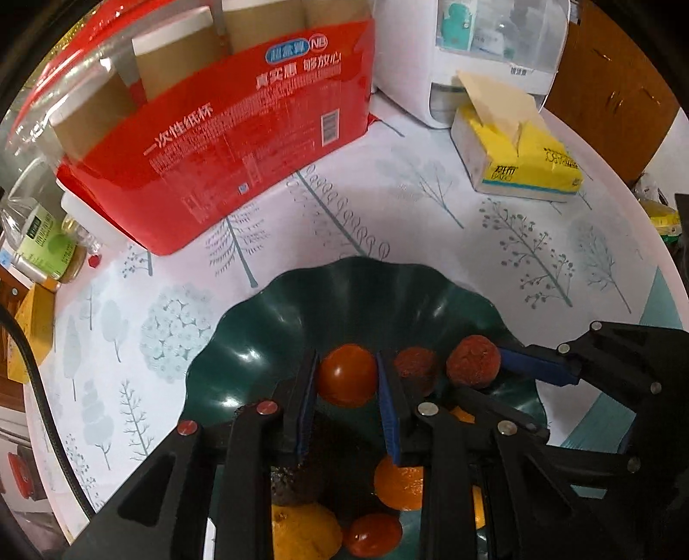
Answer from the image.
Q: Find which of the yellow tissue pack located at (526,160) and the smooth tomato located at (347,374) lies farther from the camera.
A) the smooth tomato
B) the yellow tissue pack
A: B
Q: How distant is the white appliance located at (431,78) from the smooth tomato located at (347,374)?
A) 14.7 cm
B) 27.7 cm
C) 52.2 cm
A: B
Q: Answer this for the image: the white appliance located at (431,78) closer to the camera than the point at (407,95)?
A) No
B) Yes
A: B
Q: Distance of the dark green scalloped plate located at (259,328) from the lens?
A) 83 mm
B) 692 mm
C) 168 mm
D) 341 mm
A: C
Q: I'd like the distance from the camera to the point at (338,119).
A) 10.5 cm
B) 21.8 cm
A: B
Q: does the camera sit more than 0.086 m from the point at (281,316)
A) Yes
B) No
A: A
